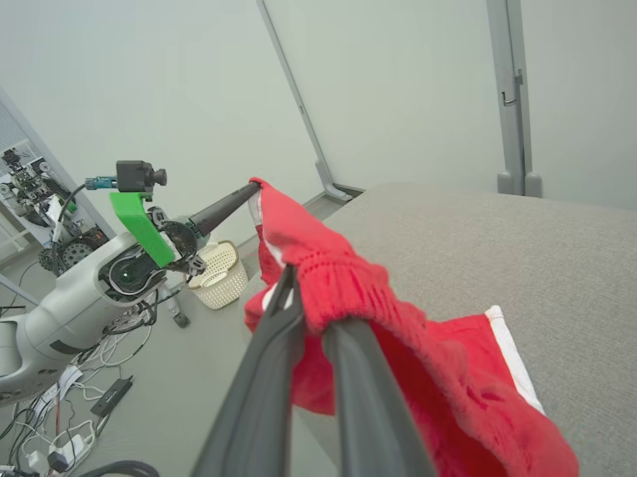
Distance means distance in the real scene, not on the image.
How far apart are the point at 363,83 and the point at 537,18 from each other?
52.7 cm

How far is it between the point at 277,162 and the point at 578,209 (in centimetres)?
111.0

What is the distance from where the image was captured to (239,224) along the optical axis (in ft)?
4.61

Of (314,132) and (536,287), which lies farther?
(314,132)

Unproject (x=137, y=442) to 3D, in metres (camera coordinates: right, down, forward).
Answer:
(-0.491, 0.558, 0.855)

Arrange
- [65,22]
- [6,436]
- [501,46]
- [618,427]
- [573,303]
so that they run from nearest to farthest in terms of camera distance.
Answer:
[618,427], [573,303], [501,46], [65,22], [6,436]

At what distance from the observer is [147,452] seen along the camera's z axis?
82.2cm

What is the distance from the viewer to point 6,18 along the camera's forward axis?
0.79m

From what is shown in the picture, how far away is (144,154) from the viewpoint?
110.1 cm

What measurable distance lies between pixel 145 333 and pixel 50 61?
956mm

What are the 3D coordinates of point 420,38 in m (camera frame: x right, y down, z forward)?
(0.254, -0.501, 0.814)

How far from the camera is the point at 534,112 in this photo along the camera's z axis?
0.72m

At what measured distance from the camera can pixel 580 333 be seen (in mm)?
304

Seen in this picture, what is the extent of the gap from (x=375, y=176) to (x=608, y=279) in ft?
3.44

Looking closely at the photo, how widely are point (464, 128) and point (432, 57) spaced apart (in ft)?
0.65

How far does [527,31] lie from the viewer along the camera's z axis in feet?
2.10

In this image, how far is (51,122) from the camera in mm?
930

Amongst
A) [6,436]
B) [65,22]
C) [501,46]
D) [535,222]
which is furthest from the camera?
[6,436]

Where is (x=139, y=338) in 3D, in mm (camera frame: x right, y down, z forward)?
(-687, 388, 1225)

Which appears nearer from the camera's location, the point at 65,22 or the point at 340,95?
the point at 65,22

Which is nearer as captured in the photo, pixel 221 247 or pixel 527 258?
pixel 527 258

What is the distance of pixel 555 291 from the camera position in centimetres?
34.5

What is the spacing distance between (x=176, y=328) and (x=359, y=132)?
3.274ft
